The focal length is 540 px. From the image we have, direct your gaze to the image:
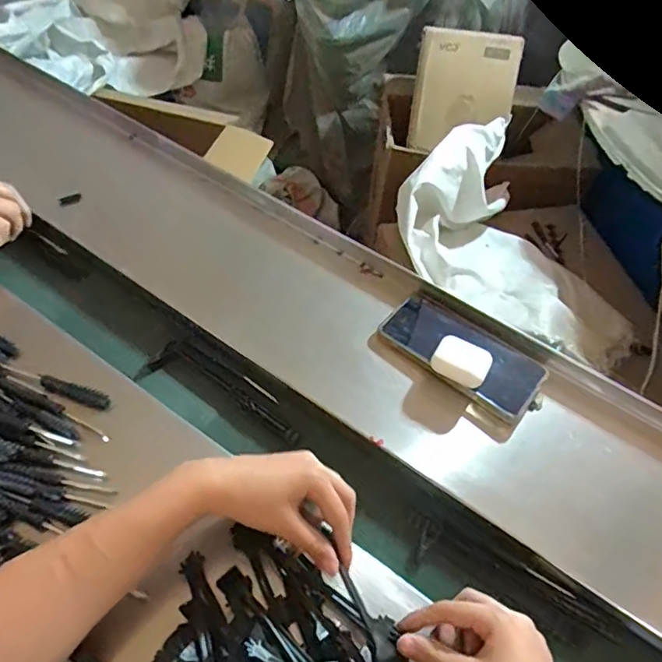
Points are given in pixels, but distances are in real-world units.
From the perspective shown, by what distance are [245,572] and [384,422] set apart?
0.585ft

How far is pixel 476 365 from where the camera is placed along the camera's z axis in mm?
518

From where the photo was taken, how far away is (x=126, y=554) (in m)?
0.35

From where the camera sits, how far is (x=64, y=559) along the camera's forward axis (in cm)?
33.7

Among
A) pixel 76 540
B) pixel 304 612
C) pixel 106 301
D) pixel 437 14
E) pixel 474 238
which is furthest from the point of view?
pixel 437 14

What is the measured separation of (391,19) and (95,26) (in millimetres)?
842

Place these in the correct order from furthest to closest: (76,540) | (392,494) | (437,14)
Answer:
1. (437,14)
2. (392,494)
3. (76,540)

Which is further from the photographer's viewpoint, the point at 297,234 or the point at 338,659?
the point at 297,234

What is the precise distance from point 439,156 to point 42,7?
1.22 metres

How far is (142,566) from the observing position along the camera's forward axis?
0.36 metres

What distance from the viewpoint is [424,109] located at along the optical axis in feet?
4.18

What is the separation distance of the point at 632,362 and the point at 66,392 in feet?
3.25

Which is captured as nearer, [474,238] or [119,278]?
[119,278]

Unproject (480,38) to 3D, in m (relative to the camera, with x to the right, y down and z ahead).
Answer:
(0.334, -0.656, 1.207)

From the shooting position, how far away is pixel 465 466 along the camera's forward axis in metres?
0.48

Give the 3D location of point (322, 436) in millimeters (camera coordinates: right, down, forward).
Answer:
(-8, 99, 505)

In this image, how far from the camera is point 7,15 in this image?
132.8 cm

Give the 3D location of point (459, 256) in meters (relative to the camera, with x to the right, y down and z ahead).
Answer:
(0.264, -0.152, 1.101)

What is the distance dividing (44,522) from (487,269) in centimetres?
90.5

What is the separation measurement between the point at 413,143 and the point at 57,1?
1094 millimetres

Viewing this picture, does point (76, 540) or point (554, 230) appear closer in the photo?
point (76, 540)

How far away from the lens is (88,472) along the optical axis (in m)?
0.45

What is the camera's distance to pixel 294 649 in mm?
373
